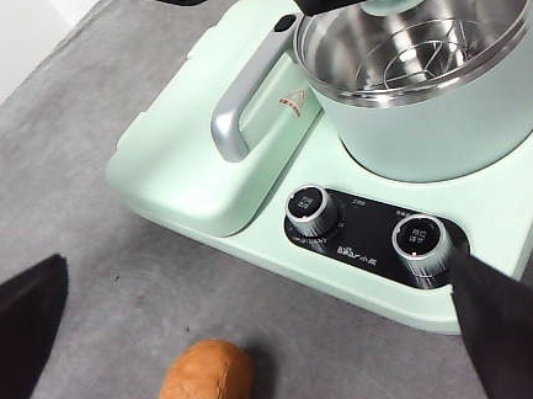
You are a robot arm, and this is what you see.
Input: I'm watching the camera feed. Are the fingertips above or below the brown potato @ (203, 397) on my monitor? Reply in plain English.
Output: The fingertips appear above the brown potato @ (203, 397) in the picture.
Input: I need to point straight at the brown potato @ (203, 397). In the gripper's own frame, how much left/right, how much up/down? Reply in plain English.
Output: Aligning the claw with the brown potato @ (203, 397) in the tool frame takes 37 millimeters left and 220 millimeters down.
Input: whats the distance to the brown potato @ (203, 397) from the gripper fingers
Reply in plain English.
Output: The Euclidean distance from the gripper fingertips to the brown potato @ (203, 397) is 284 millimeters.
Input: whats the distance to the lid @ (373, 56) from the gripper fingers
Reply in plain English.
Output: The Euclidean distance from the gripper fingertips to the lid @ (373, 56) is 312 millimeters.
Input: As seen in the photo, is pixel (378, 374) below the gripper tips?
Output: Yes.
